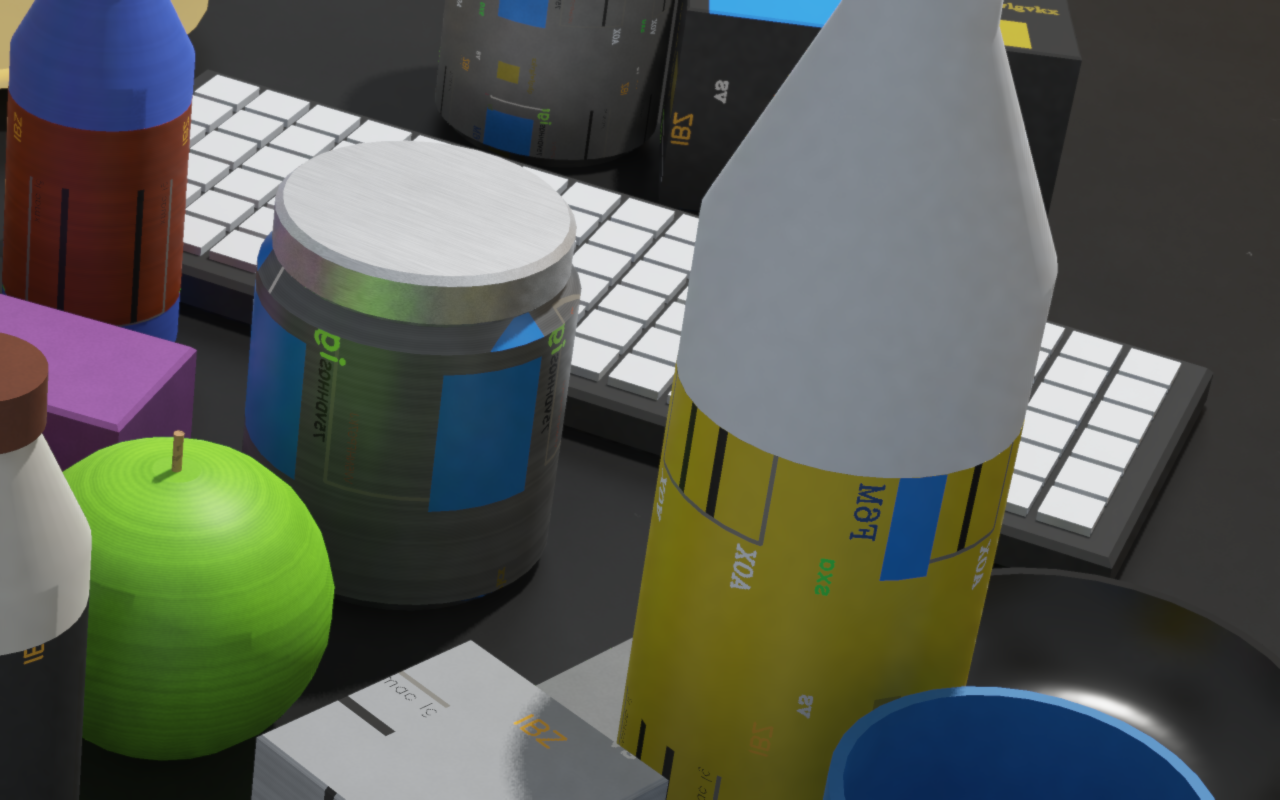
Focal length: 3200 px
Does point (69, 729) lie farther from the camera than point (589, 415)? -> No
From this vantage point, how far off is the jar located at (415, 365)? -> 81.2 centimetres
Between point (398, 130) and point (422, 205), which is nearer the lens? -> Point (422, 205)
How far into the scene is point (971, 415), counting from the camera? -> 65.8 centimetres
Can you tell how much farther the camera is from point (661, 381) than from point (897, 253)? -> 31.0 centimetres
